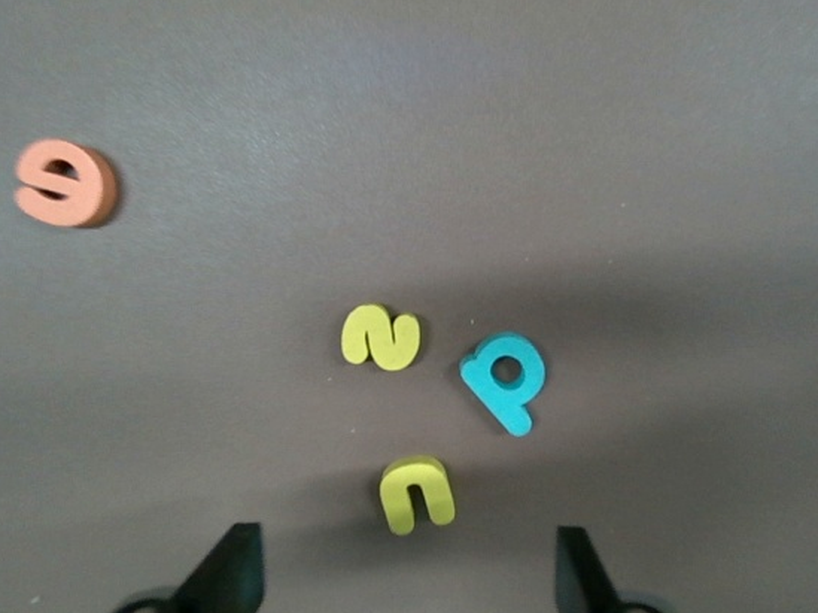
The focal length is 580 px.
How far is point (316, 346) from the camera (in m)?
0.194
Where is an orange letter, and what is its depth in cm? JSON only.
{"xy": [63, 200], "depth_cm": 17.8}
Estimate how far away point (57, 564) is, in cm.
20.5
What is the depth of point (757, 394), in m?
0.201
